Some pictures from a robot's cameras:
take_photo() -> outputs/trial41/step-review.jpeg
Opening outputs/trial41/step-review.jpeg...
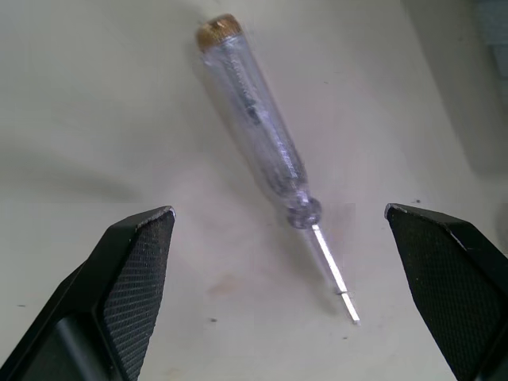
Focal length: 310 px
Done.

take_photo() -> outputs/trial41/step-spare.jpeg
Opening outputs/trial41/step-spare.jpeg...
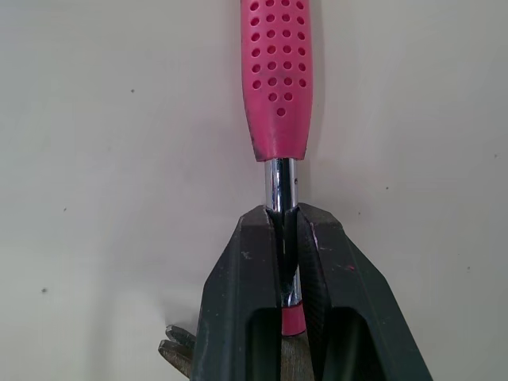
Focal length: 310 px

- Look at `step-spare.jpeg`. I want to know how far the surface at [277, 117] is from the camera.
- 0.096m
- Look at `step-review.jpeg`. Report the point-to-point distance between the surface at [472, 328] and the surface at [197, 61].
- 0.095m
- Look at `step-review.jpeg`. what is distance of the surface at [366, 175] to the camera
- 0.110m
